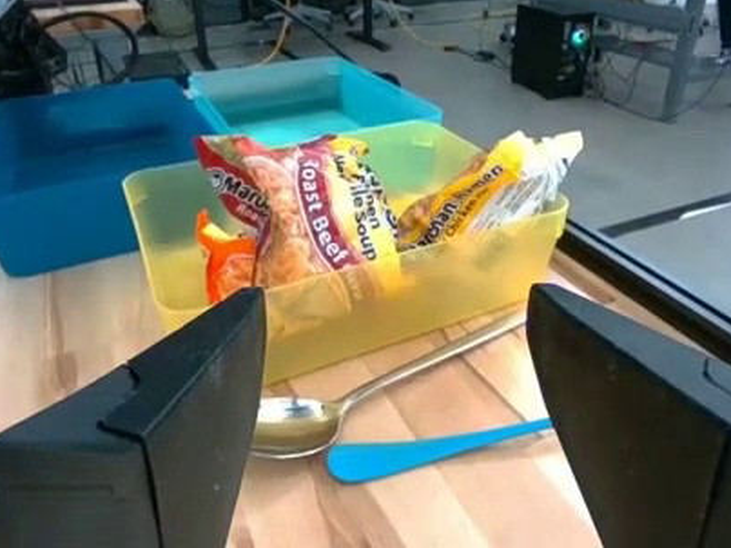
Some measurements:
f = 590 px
Tell me the end-effector-frame translation to the yellow bin at (341, 322). Report lengths in cm.
To get to the yellow bin at (341, 322): 1.8 centimeters to the left, 10.9 centimeters down and 18.4 centimeters forward.

